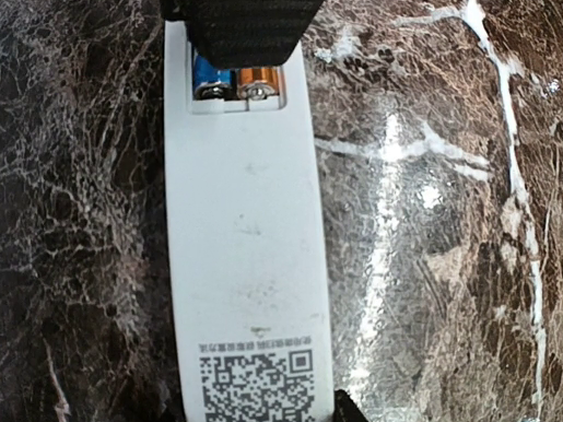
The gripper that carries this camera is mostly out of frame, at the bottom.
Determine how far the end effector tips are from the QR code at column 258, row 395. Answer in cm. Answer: Approximately 2.0 centimeters.
